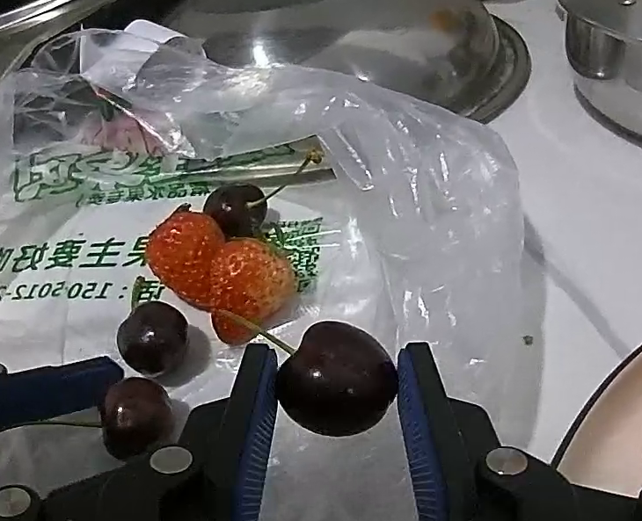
**Question:** How much extra depth does the spot at 43,114 have over the spot at 342,366?
**Answer:** approx. 6.8 inches

**Question:** Give me the depth of the spot at 238,520.
**Answer:** approx. 2.9 inches

**Question:** Let me know the depth of the spot at 575,28.
**Answer:** approx. 10.0 inches

**Question:** How far does the spot at 43,332 lie from the point of view of this shot?
**Answer:** approx. 8.7 inches

**Question:** What's the difference between how far the spot at 148,294 is and how far the spot at 356,346 is from the camera?
**Answer:** approx. 4.3 inches

**Question:** How much is the distance from the spot at 43,332 to the spot at 356,346?
**Answer:** approx. 6.6 inches

